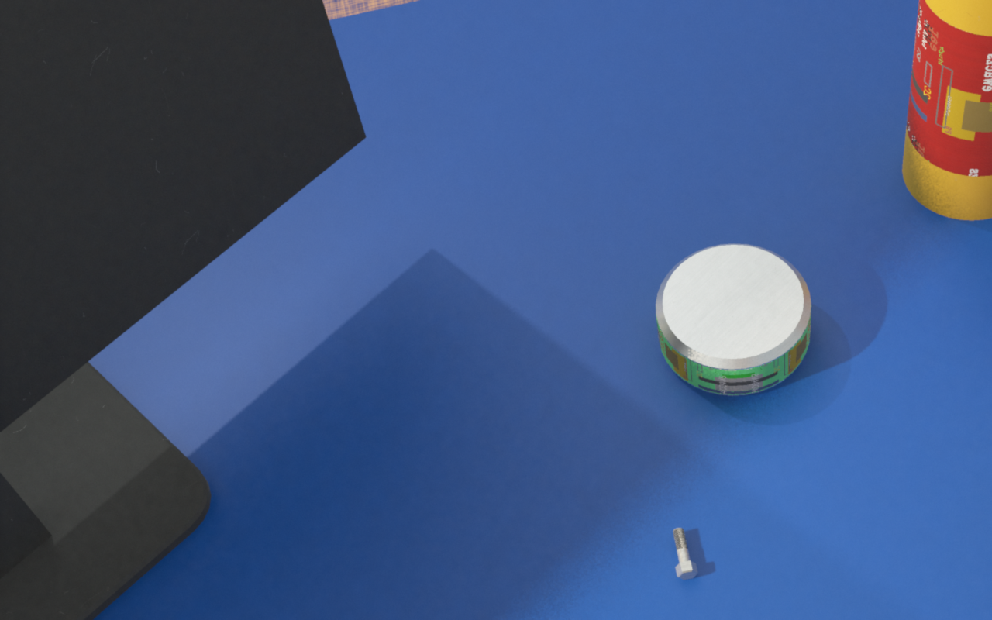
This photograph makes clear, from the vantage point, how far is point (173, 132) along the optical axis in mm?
798

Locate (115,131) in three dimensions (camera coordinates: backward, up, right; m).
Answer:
(-0.769, 0.088, -0.189)

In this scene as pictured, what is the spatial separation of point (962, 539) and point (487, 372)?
0.903 feet

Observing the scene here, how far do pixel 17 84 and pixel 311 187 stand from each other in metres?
0.303

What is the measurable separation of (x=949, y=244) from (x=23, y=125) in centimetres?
51.5

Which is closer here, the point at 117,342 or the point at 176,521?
the point at 176,521

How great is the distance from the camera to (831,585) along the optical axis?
0.789m

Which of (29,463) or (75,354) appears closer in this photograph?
(75,354)

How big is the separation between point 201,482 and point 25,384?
0.112m

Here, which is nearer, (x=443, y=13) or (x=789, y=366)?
(x=789, y=366)

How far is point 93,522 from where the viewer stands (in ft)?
2.831

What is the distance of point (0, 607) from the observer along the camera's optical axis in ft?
2.758

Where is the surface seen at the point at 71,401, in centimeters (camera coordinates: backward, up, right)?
(-91.3, -5.4, -24.9)

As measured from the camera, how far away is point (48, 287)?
79.5cm

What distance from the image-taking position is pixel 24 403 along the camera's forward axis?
0.828 meters

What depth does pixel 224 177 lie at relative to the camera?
844 millimetres

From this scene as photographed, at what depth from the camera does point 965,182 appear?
34.66 inches
